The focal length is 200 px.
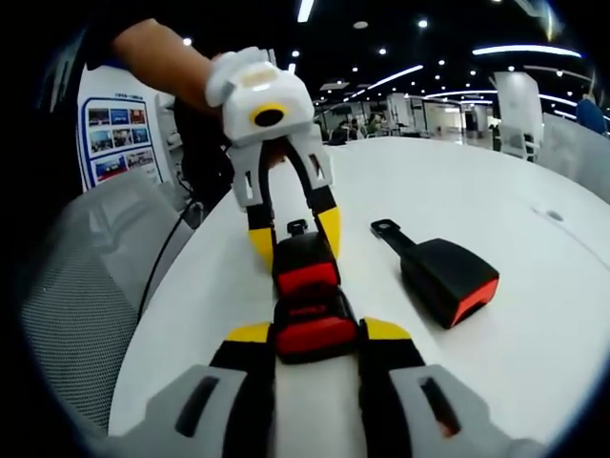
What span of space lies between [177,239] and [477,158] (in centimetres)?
86.6

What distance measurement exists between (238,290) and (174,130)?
286.7cm

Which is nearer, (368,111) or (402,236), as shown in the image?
(402,236)

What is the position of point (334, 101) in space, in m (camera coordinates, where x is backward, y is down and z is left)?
(-5.278, -4.126, -0.675)

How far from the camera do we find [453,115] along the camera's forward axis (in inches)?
159.86

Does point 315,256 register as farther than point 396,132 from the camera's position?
No

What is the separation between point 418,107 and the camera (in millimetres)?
4541

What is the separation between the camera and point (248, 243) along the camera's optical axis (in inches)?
10.21

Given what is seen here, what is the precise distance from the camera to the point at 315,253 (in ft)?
0.505

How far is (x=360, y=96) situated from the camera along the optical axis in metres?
5.058

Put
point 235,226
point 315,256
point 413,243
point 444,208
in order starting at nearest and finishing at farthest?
point 315,256 < point 413,243 < point 444,208 < point 235,226

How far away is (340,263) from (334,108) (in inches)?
254.48

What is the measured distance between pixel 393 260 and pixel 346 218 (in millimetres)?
106

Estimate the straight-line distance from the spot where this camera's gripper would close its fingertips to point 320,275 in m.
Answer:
0.036

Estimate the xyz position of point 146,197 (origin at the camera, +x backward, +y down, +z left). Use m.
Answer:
(-0.270, -0.068, 0.302)

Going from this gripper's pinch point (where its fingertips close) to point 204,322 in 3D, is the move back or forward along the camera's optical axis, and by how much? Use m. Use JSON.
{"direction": "forward", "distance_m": 0.020}

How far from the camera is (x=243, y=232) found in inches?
11.67

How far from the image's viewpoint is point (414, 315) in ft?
0.384

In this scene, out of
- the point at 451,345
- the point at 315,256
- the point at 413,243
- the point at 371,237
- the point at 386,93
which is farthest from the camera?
the point at 386,93

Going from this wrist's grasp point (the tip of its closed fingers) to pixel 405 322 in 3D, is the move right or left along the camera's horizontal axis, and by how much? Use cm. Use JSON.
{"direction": "right", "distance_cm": 5.7}

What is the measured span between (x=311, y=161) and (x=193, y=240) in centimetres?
26.5

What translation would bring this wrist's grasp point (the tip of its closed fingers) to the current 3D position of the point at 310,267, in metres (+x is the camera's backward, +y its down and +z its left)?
(-0.014, -0.039, 0.005)

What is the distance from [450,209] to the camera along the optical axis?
0.753ft

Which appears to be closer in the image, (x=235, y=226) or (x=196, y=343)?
(x=196, y=343)

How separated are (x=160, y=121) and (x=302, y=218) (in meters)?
2.671

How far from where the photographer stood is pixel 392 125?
16.050ft

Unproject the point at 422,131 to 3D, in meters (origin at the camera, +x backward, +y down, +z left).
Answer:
(-4.732, -3.036, -3.247)
